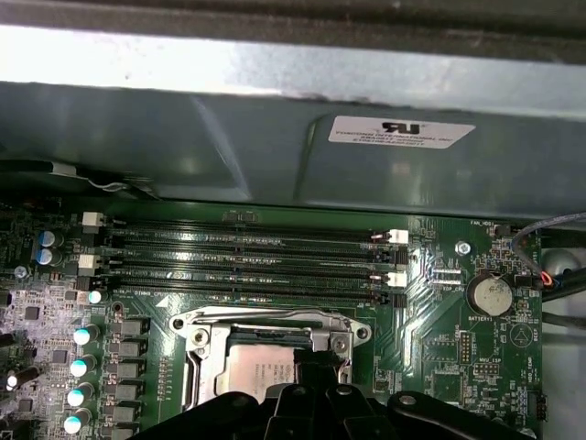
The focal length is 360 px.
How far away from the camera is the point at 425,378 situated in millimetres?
186

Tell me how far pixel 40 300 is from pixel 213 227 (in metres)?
0.10

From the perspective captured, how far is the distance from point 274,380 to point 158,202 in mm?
108

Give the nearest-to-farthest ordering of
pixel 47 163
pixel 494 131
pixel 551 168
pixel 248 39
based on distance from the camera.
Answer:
pixel 248 39 → pixel 494 131 → pixel 551 168 → pixel 47 163

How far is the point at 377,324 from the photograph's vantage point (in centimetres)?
18.7

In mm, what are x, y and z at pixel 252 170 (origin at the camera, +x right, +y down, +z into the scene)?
(-14, -19, 123)

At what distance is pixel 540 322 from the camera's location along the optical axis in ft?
0.62

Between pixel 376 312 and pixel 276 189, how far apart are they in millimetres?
85

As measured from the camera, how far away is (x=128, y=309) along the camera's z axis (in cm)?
18.4

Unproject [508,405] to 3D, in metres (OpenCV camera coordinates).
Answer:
(0.112, 0.094, 0.186)

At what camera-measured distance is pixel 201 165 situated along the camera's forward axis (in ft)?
0.44

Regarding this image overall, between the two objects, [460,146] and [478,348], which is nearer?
[460,146]

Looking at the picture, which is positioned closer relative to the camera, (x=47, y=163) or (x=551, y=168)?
(x=551, y=168)

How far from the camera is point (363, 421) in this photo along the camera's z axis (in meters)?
0.09

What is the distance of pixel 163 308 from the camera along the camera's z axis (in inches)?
7.28

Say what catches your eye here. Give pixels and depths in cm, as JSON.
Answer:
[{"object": "coin battery", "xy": [487, 295], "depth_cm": 18.4}]

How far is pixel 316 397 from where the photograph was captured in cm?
11.0

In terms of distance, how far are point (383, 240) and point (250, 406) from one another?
0.11m
